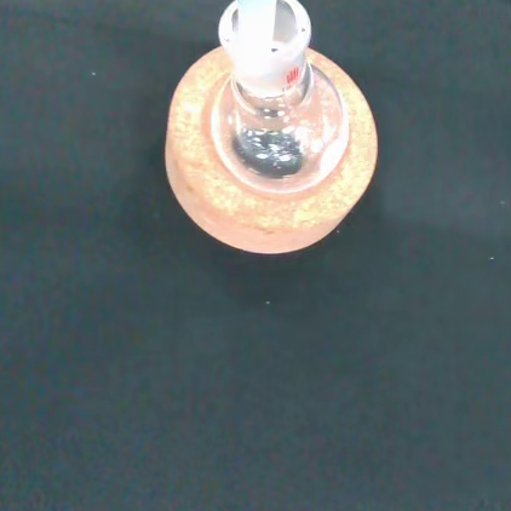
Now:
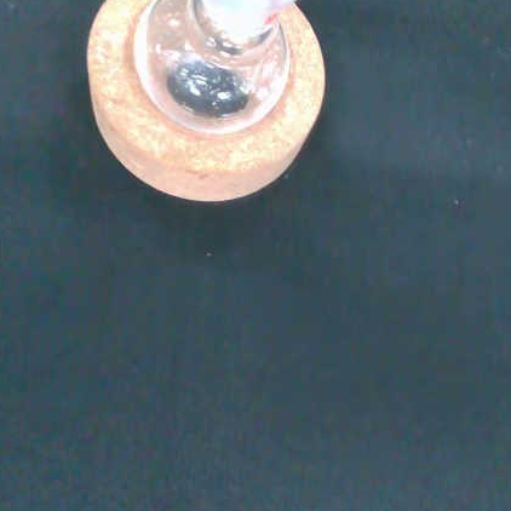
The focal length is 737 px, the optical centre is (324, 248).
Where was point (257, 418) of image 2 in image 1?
[310, 456]
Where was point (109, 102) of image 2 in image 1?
[188, 165]
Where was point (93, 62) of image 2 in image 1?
[175, 129]
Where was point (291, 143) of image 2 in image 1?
[348, 203]
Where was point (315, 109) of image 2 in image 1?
[368, 173]
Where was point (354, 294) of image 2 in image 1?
[398, 342]
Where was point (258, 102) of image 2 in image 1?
[317, 166]
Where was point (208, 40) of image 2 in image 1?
[281, 113]
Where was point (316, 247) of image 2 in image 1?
[364, 298]
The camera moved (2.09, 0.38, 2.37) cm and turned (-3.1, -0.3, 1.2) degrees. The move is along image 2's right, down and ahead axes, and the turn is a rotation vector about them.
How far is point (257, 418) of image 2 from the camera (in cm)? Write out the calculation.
In image 1: (310, 456)
Lens distortion: small
Without the rotation = (310, 456) rotated by (3.1, 0.3, -1.2) degrees = (318, 414)
Shift in x = 318 - 257 = 61 px
Pixels from centre = 318 - 324 = -6 px
Depth = (focal length * move right - pixels from centre * move ahead) / shift = (737 * 2.09 - (-6) * 2.37) / 61 = (1540.33 - (-14.22)) / 61 = 1554.55 / 61 = 25.5 cm
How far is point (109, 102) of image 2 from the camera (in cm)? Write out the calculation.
In image 1: (188, 165)
Lens distortion: small
Without the rotation = (188, 165) rotated by (3.1, 0.3, -1.2) degrees = (189, 127)
Shift in x = 189 - 109 = 80 px
Pixels from centre = 189 - 324 = -135 px
Depth = (focal length * move right - pixels from centre * move ahead) / shift = (737 * 2.09 - (-135) * 2.37) / 80 = (1540.33 - (-319.95)) / 80 = 1860.28 / 80 = 23.3 cm
